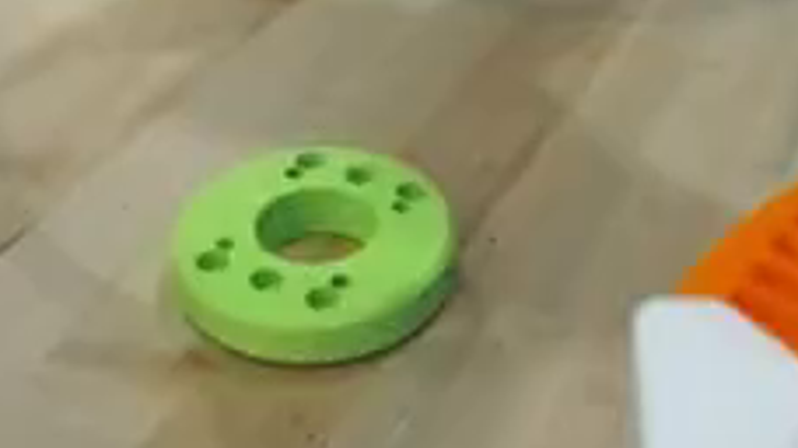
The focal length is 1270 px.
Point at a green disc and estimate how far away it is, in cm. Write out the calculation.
Location: (316, 250)
Opposite edges: (173, 255), (453, 255)
Span in the image = 453 - 173 = 280 px
Real span ≈ 8.5 cm
Distance from the camera = focal length * real span / span in the image = 1270 * 8.5 / 280 = 38.6 cm
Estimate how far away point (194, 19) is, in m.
0.541
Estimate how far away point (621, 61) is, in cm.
53.3
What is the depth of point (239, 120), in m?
0.484
